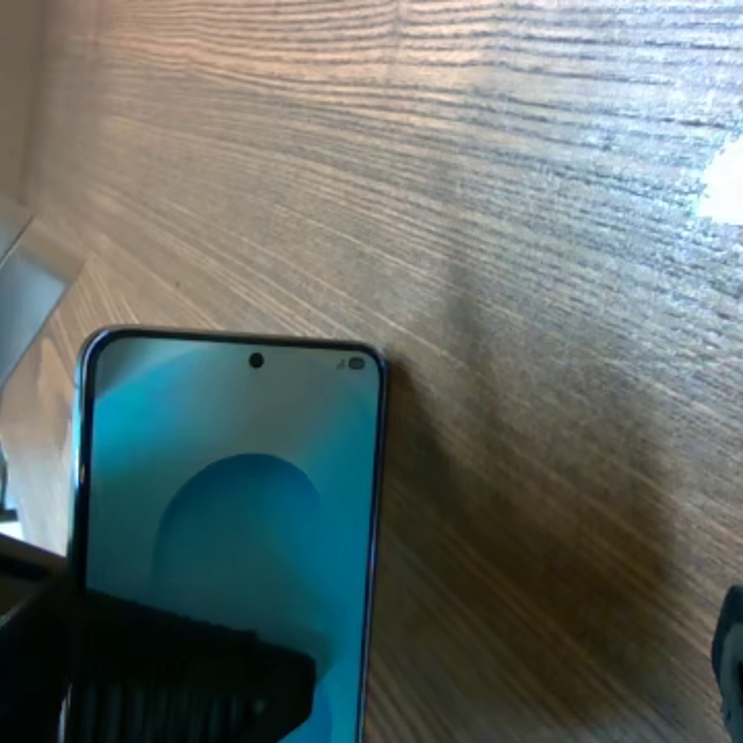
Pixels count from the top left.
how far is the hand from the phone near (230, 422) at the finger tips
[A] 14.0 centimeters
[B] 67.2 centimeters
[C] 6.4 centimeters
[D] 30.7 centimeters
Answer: C
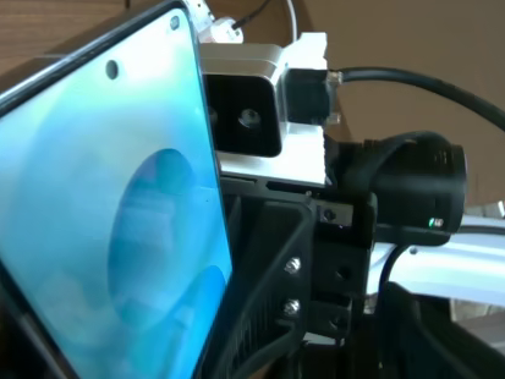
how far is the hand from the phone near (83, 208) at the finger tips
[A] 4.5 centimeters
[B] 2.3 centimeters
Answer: A
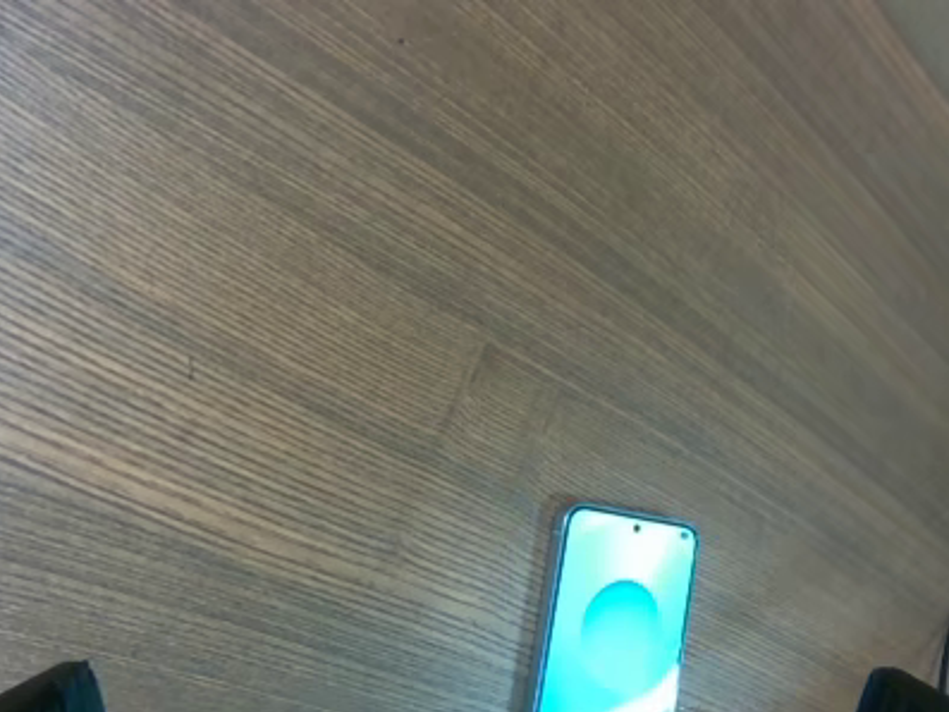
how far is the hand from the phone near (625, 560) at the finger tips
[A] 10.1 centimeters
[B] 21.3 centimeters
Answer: B
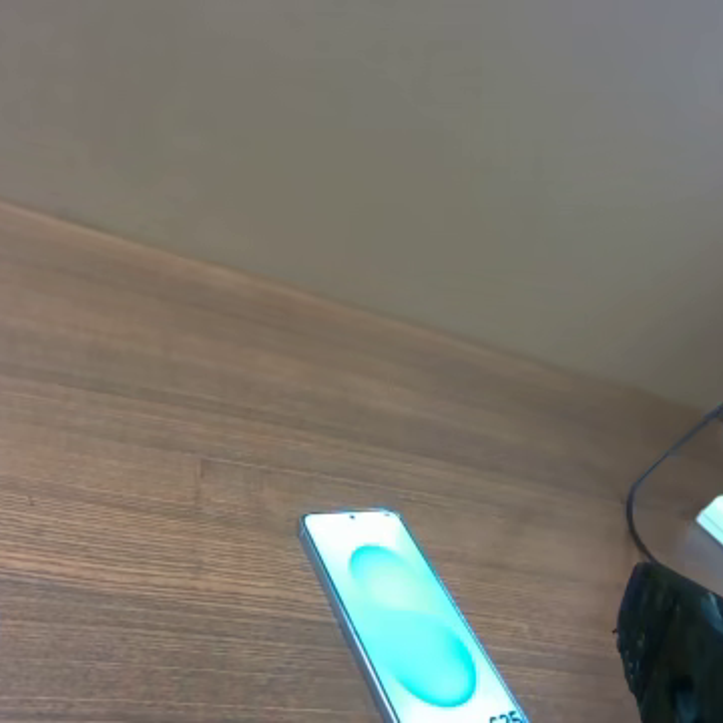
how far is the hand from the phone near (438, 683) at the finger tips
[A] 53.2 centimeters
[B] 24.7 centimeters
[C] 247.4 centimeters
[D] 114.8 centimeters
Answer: B
